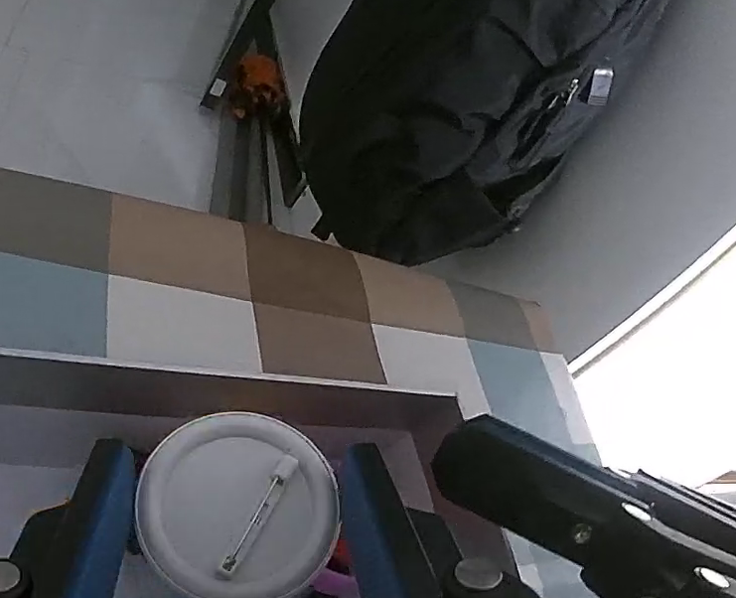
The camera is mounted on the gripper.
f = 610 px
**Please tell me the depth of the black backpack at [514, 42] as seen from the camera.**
413 mm

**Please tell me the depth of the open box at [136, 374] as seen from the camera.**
136 mm

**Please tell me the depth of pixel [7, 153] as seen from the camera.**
750 mm

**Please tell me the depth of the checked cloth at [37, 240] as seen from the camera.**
210 mm

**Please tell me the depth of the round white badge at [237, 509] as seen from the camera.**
112 mm

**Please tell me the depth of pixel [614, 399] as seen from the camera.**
503 mm

